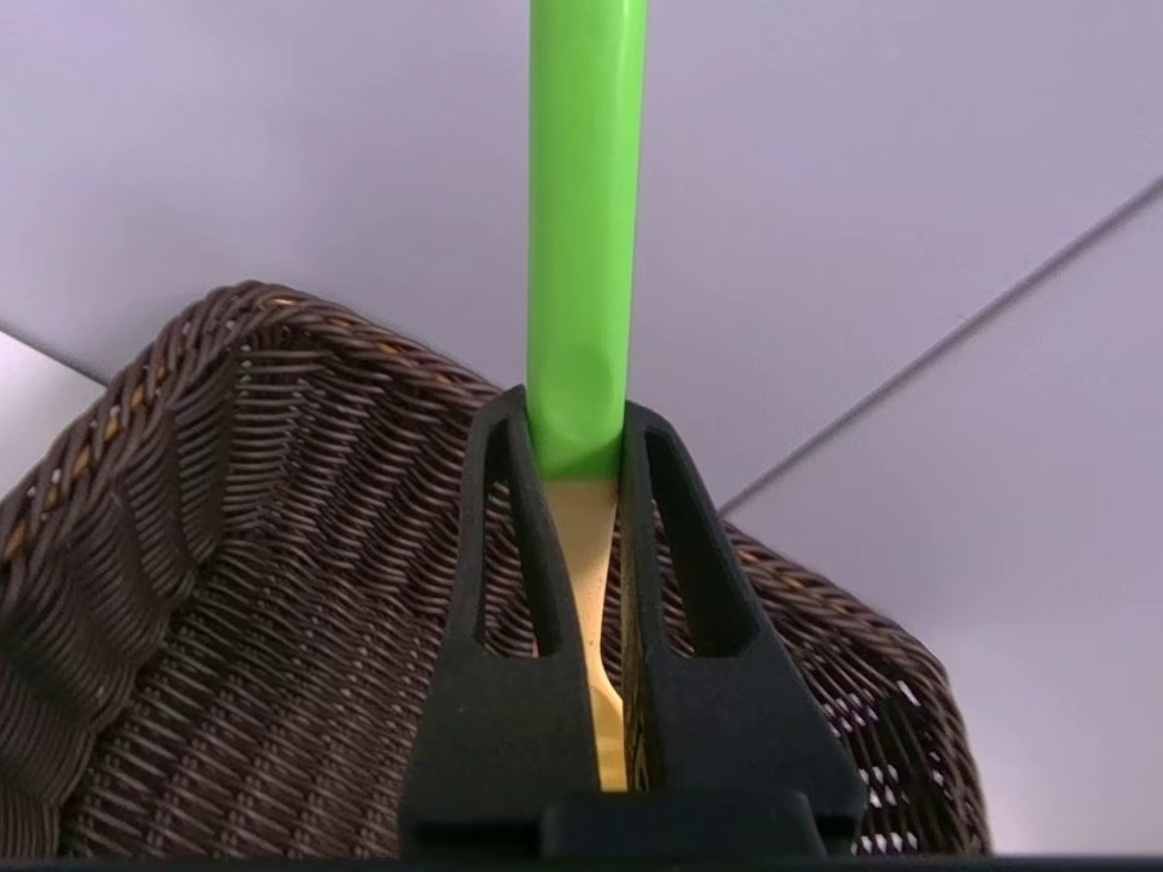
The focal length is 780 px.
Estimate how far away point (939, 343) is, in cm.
21.1
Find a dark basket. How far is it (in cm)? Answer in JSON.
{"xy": [137, 694], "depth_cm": 24.3}
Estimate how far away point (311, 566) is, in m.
0.299
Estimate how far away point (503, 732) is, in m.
0.077
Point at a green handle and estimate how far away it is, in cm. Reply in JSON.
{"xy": [573, 319], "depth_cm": 11.1}
